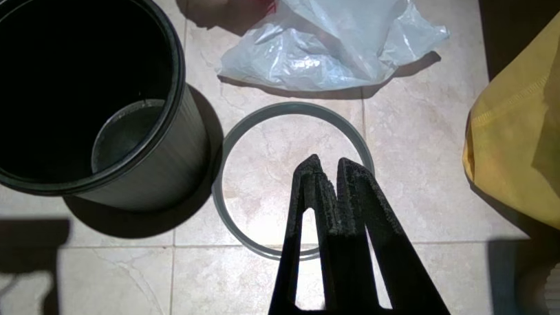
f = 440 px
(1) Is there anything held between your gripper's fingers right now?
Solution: No, the black fingers appear to be empty, above a ring on the tiled floor.
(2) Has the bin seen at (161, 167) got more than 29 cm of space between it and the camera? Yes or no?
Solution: Yes
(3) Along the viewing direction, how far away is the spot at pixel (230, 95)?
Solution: Around 75.7 cm
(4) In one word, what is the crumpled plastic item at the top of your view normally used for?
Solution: Carrying
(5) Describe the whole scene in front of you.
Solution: You are looking down at a light tiled floor with a dark, open round container on the left and a thin grey ring in the middle. A crumpled, whitish plastic bag lies at the top, and something yellow is at the right edge. Your black gripper fingers reach in from the bottom.
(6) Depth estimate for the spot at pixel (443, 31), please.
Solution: Around 67.4 cm
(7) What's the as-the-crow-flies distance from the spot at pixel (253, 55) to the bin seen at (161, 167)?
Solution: Around 26.1 cm
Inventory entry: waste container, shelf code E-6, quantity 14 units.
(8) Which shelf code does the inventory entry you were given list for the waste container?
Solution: Shelf code E-6
